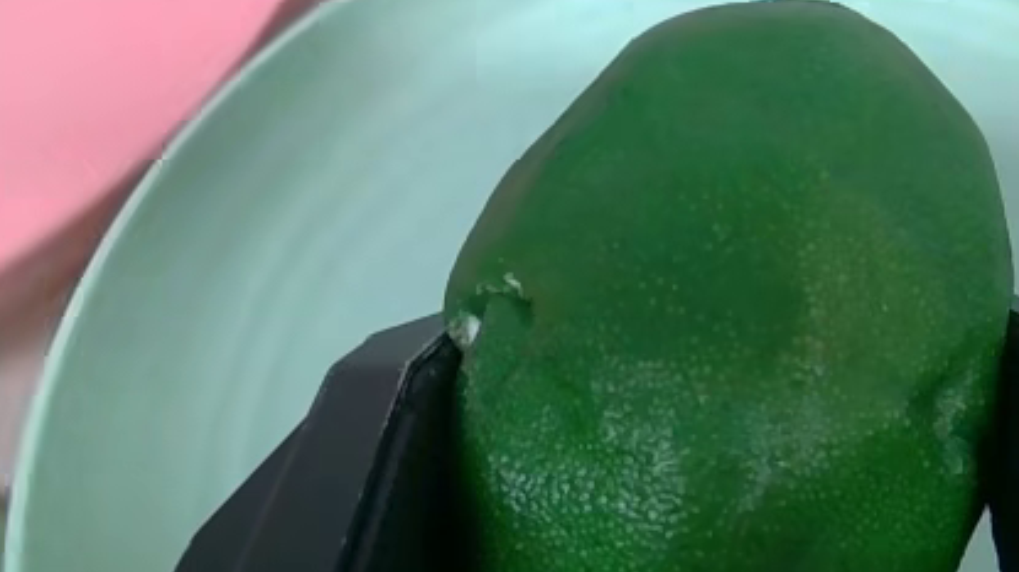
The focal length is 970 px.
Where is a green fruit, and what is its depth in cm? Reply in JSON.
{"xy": [728, 300], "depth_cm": 7.5}
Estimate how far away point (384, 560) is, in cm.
6.5
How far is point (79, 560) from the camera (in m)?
0.133
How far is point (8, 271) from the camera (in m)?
0.157
